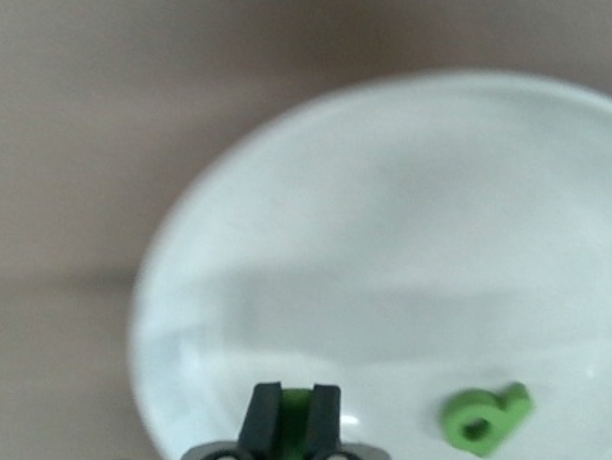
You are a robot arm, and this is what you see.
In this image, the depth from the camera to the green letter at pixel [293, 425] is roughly 5.9 inches.
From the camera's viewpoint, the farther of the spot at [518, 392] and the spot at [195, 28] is the spot at [518, 392].
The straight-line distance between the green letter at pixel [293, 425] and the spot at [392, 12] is 4.5 inches.
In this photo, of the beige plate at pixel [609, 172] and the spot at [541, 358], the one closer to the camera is the beige plate at pixel [609, 172].
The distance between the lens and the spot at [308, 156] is 6.9 inches.
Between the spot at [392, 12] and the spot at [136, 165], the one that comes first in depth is the spot at [392, 12].
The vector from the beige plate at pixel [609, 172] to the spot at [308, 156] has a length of 3.5 inches.
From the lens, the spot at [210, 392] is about 8.4 inches away.
